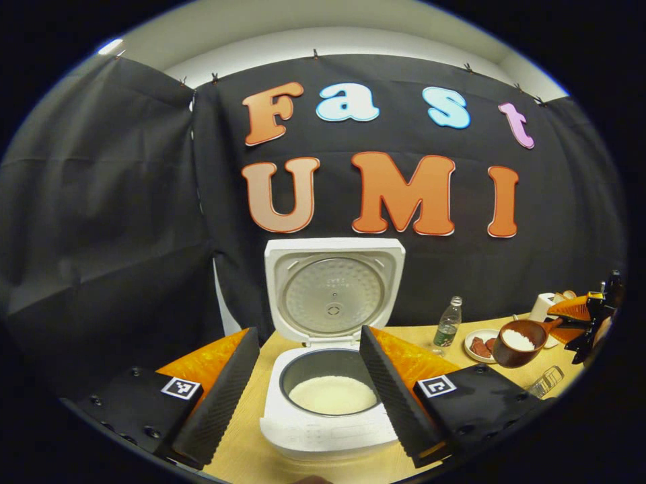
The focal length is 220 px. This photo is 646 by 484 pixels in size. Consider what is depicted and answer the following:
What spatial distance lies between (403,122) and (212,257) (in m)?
1.025

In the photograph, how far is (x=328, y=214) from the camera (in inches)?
29.33

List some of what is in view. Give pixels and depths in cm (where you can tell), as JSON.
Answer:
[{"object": "black cloth wall", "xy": [95, 222]}, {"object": "open rice cooker", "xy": [331, 402], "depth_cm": 31.8}]

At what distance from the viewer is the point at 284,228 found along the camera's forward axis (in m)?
0.813

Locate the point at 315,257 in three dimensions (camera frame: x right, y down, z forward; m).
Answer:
(-0.012, 0.029, 0.346)

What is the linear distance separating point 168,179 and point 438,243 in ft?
3.385

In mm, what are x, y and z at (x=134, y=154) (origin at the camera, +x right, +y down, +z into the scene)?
(-632, -349, 458)

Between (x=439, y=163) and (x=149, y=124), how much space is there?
3.536ft

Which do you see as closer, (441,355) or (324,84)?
(441,355)

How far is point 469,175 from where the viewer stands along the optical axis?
0.575 metres

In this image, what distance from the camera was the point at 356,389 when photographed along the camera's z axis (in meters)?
0.358

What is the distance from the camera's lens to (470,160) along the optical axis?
1.840 feet

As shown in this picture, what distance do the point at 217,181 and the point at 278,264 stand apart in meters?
0.721

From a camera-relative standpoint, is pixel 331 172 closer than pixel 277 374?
No

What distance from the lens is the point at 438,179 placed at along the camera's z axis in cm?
60.8

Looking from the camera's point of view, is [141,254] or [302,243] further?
[141,254]

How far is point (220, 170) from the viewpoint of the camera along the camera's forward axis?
83.2 centimetres

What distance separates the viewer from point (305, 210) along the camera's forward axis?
2.519 ft
